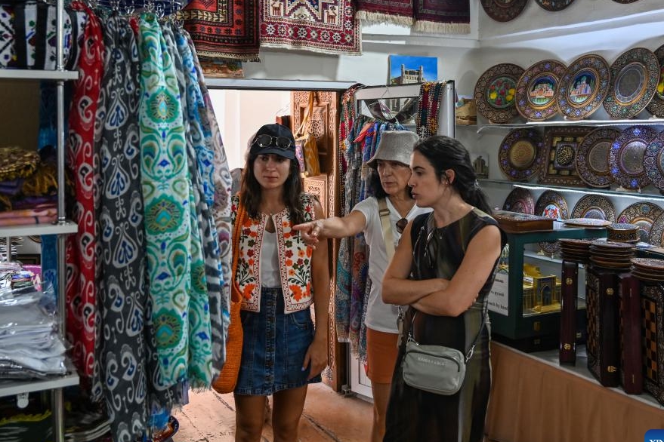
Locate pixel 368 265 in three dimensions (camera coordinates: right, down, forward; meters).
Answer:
(0.17, 0.21, 3.13)

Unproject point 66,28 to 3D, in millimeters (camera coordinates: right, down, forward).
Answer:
(-587, -427, 1478)

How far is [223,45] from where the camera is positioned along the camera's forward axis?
3.67 metres

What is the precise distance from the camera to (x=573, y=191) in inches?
187

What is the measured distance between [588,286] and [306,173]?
207 cm

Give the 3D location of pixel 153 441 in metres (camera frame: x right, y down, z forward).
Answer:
(-0.48, 0.60, 1.79)

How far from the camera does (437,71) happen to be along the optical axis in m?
4.84

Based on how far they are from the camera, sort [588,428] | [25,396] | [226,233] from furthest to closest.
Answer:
[588,428]
[226,233]
[25,396]

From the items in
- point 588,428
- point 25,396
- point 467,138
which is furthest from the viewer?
point 467,138

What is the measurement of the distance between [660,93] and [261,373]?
10.4ft

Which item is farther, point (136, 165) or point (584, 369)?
point (584, 369)

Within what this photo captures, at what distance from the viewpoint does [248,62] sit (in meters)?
3.87

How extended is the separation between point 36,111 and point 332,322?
274 centimetres

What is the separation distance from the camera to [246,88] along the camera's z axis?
12.6 feet

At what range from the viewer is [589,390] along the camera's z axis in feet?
9.44

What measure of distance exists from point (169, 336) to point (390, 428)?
3.23 feet

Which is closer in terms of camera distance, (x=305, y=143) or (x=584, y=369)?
(x=584, y=369)

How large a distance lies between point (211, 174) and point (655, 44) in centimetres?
362

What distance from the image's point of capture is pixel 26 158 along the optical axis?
1.47m

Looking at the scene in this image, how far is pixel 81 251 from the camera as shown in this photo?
1504 mm

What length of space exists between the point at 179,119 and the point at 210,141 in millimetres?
147

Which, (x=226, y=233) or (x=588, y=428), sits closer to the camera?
(x=226, y=233)

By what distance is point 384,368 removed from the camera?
2605mm
